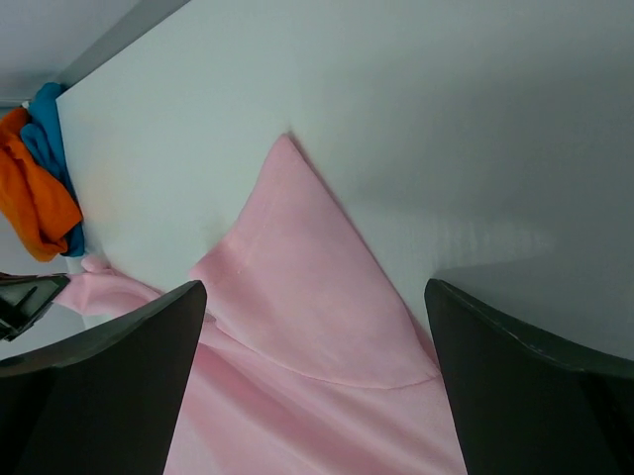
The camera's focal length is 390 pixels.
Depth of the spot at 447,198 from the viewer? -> 0.142 m or so.
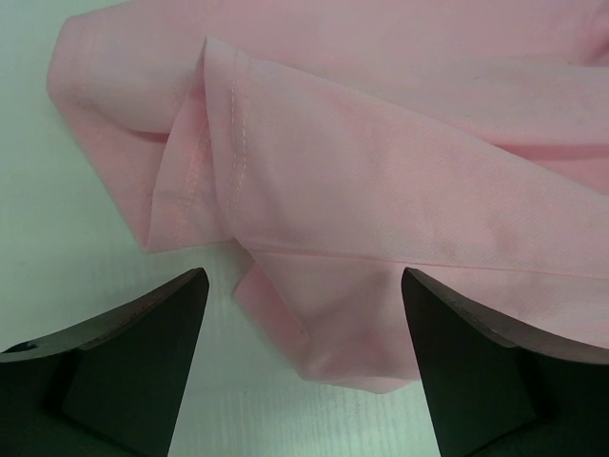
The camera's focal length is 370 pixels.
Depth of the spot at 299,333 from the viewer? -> 0.179 m or so.
